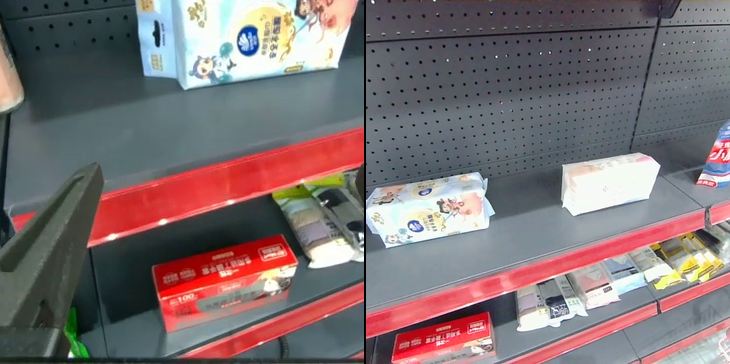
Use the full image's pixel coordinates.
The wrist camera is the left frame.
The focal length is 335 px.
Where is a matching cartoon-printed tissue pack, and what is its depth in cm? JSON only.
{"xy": [243, 35], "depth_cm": 35.5}
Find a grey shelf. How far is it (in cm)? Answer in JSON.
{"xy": [187, 121], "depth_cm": 33.7}
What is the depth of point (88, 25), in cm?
46.2
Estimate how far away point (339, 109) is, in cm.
34.6
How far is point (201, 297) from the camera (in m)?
0.543
